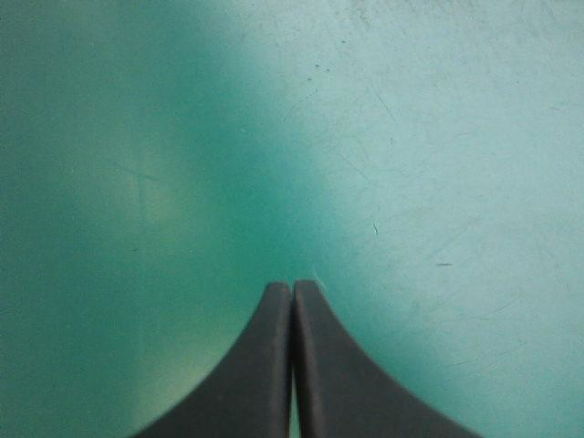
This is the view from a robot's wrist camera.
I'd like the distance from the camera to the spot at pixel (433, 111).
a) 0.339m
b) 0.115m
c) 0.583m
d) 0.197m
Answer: a
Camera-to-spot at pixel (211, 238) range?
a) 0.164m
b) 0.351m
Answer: b
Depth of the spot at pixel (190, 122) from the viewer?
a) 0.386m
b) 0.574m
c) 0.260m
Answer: a
